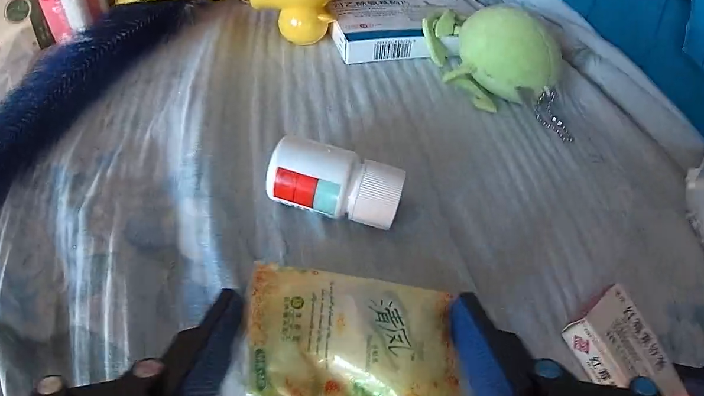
In the horizontal range covered by the green plush ball at (511, 52) and the white pill bottle at (317, 177), is the white pill bottle at (317, 177) at the left or right end?
Left
If this photo were flipped left to right, would the white pill bottle at (317, 177) appear to the left or right of the green plush ball at (511, 52)?
Right
If the image is revealed gradually from the bottom up, which of the green plush ball at (511, 52) or the white pill bottle at (317, 177) appears first?
The white pill bottle
With y measured downward from the top of the image, whose center has the higher y number, the white pill bottle at (317, 177) or the green plush ball at (511, 52)?
The white pill bottle
